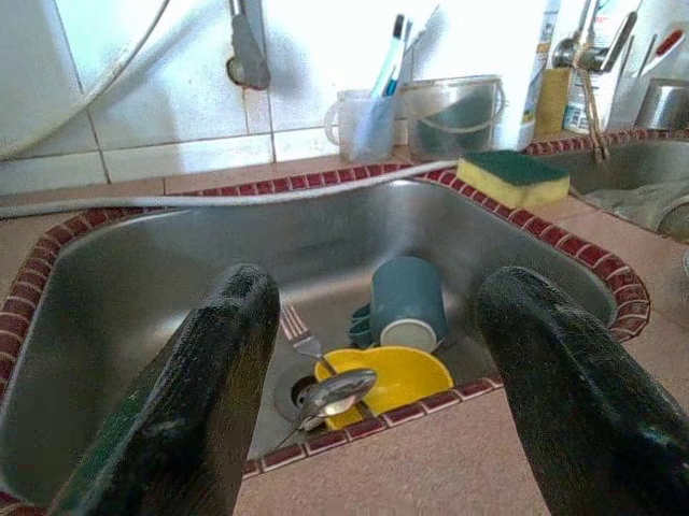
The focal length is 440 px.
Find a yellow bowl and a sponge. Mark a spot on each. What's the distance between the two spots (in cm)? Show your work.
Yellow bowl: pixel (410, 373), depth ≈ 38.0 cm
Sponge: pixel (520, 182), depth ≈ 40.6 cm
Gap across the image ≈ 20.3 cm
Depth gap = 40.6 - 38.0 = 2.6 cm
Total distance = √(gap across the image² + depth gap²) = √(20.3² + 2.6²) = 20.5 cm
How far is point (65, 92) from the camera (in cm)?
42.6
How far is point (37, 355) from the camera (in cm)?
26.7
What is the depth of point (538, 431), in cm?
7.7
